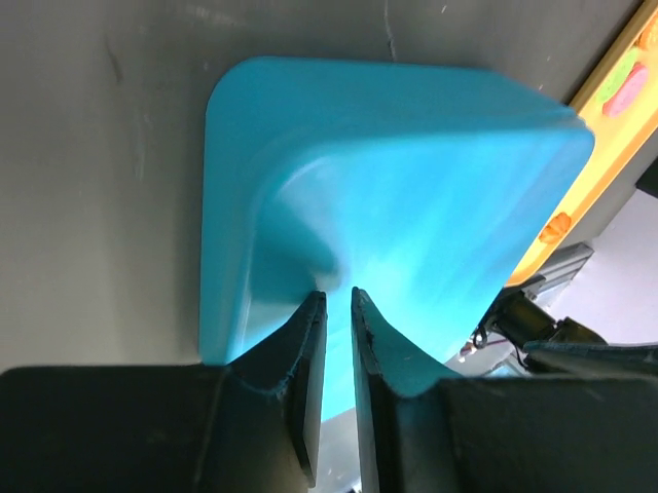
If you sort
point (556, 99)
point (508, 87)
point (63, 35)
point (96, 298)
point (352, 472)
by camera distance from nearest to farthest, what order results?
1. point (63, 35)
2. point (96, 298)
3. point (508, 87)
4. point (556, 99)
5. point (352, 472)

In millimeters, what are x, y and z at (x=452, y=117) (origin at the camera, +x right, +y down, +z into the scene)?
(41, -45, 137)

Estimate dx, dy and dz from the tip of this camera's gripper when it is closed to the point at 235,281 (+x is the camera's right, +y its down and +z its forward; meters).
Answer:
(-0.032, -0.008, -0.024)

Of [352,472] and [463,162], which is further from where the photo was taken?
[352,472]

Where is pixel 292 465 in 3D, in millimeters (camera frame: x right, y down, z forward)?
(-7, 37, 67)

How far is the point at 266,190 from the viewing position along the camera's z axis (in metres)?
0.106

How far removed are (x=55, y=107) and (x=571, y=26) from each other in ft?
0.921

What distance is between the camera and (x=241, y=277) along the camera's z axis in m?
0.123

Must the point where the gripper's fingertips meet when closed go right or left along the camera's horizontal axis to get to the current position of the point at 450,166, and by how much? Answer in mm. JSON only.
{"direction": "right", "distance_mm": 39}

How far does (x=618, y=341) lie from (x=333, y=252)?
81.8cm

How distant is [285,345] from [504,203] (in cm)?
12.9

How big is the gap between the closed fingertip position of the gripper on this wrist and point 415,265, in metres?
0.042

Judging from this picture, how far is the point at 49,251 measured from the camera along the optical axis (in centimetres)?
14.3

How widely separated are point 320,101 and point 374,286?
0.076m

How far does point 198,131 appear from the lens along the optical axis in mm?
148

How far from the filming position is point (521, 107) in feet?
0.561

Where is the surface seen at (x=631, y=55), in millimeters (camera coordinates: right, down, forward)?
(223, -144, 298)

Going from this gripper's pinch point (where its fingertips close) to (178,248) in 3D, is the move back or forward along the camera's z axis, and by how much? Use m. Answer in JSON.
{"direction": "forward", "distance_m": 0.027}

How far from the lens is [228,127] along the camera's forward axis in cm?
13.0

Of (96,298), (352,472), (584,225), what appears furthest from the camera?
(352,472)

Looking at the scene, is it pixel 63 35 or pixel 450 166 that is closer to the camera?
pixel 63 35

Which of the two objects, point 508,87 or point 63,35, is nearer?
point 63,35

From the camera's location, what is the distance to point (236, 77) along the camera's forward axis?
5.37 inches

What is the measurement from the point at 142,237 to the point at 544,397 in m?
0.162

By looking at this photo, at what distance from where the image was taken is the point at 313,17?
14.7 centimetres

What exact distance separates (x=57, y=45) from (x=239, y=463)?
12.1cm

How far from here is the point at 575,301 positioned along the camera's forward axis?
78.8 centimetres
